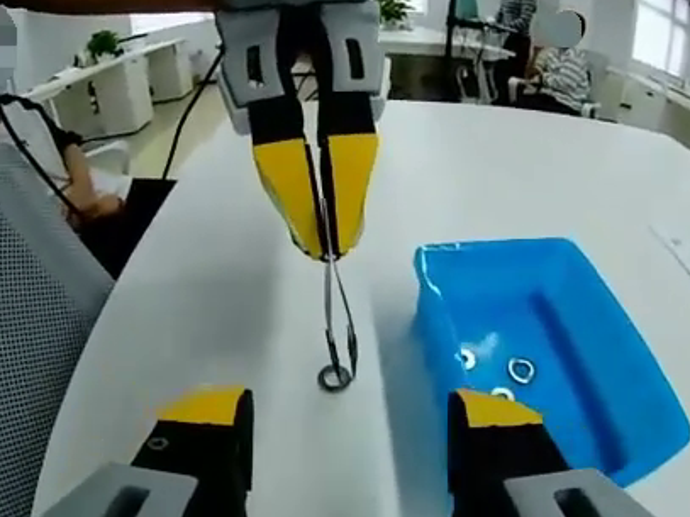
Prompt: Pixel column 278, row 446 is it farther from camera than the washer at column 338, row 375?
[1] No [2] Yes
Response: 1

Prompt: Quick one: depth of pixel column 409, row 383?
[1] 20.2 cm [2] 38.4 cm
Response: 1

Prompt: Camera-to-container at column 607, row 404 range?
[1] 16.4 cm [2] 10.8 cm [3] 4.6 cm [4] 7.1 cm
Response: 1

Prompt: what is distance between the washer at column 338, row 375 and the container at column 607, row 404
[1] 17.1 cm [2] 8.7 cm
Response: 1

Prompt: distance from camera to pixel column 550, row 207?
[1] 35.6 cm [2] 18.6 cm [3] 9.7 cm [4] 68.0 cm
Response: 1

Prompt: pixel column 533, row 155 further than 20 cm from cam
[1] Yes [2] No
Response: 1

Prompt: Which one is closer up, pixel column 216, row 243 or pixel column 195, row 205?
[1] pixel column 195, row 205 [2] pixel column 216, row 243
Response: 2

Prompt: Find the distance between pixel column 529, row 465 and the camera.
[1] 6.3 cm [2] 3.1 cm
Response: 1

